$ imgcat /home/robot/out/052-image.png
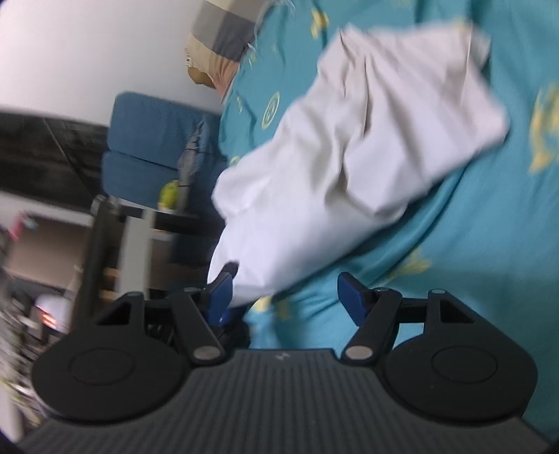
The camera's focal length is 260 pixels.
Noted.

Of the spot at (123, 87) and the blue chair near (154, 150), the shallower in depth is the spot at (123, 87).
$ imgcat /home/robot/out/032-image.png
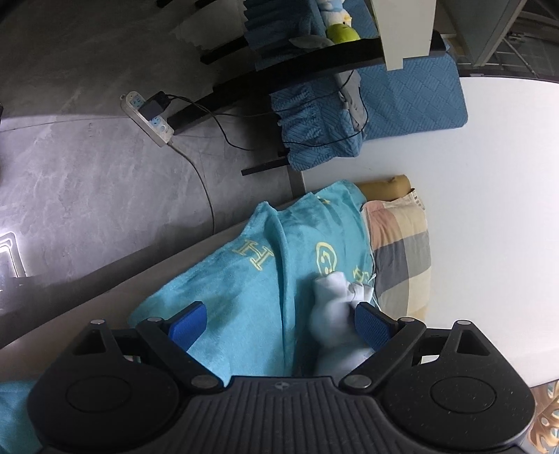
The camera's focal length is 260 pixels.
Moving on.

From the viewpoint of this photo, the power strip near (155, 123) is 560 mm away.
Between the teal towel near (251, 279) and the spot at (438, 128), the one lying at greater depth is the spot at (438, 128).
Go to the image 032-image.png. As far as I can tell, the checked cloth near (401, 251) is 900 mm from the camera.
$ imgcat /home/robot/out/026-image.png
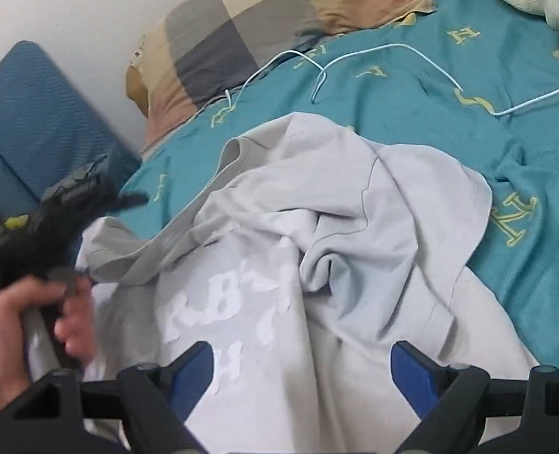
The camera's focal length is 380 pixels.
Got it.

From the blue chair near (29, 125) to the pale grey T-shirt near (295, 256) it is 1242 mm.
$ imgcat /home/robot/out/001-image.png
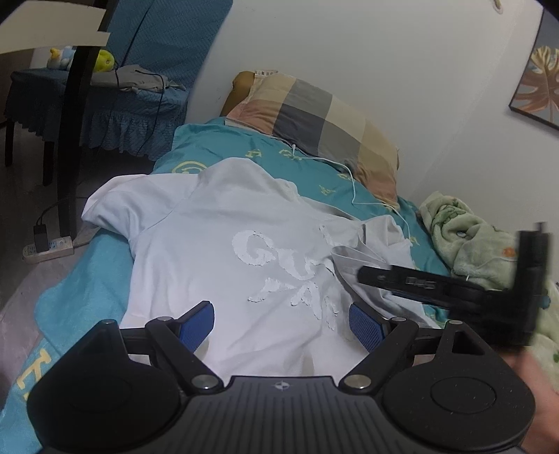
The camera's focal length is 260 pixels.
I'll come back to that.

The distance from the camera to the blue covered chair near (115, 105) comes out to 610 mm.
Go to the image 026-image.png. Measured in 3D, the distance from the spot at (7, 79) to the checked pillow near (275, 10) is 926 mm.
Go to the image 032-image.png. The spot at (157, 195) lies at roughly 598 mm from the camera.
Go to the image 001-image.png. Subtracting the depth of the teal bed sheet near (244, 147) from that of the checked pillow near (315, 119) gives 264 mm.
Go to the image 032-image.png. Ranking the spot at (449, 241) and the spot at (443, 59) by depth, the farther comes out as the spot at (449, 241).
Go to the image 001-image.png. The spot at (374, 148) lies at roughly 974 mm from the camera.
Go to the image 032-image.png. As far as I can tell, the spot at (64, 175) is 369 mm from the camera.
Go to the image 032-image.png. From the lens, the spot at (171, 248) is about 634 mm away.
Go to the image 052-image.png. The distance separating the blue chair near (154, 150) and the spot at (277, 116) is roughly 1124 mm.
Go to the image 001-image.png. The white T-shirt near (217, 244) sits 275 mm from the camera.
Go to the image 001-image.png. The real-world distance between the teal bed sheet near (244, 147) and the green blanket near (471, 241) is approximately 679 mm.
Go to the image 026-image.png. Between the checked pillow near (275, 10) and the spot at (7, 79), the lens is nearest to the checked pillow near (275, 10).
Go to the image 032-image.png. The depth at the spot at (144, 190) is 562 mm.
